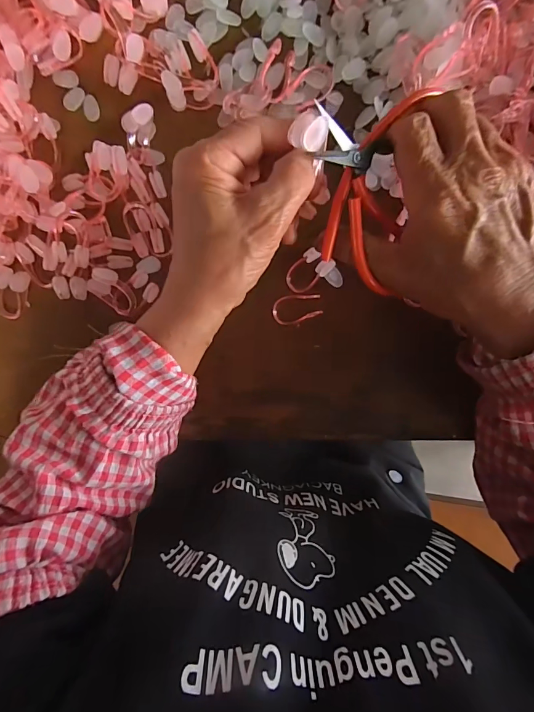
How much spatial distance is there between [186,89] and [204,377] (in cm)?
20.3

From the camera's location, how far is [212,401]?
0.946 feet

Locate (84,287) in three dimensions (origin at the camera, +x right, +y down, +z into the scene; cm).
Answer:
(-13.6, -4.9, 28.4)

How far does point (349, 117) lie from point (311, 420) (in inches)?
8.89

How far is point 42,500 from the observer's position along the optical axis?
0.220 meters

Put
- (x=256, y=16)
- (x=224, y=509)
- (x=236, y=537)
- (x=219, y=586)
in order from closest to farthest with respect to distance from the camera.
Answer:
(x=219, y=586), (x=236, y=537), (x=224, y=509), (x=256, y=16)

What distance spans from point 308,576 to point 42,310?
0.266 metres

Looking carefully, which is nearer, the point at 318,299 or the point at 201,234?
the point at 201,234

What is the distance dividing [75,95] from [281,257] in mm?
185

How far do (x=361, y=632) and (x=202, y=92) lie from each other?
1.160 ft

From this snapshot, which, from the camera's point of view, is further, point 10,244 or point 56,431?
point 10,244

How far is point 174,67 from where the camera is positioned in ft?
0.899

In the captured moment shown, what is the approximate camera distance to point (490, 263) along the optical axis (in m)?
0.203

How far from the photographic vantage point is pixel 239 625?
0.564ft

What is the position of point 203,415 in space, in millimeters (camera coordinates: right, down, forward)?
(-49, 47, 287)

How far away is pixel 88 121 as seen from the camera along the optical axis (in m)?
0.285

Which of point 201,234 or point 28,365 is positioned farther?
point 28,365

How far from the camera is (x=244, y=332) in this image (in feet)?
0.946

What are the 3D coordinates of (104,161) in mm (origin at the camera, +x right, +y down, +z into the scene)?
(-111, -131, 266)

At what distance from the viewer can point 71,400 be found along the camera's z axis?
22.6 cm

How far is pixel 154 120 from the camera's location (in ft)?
0.927

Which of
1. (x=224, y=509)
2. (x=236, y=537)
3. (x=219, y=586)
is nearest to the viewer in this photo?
(x=219, y=586)

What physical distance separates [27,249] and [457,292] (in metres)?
0.292
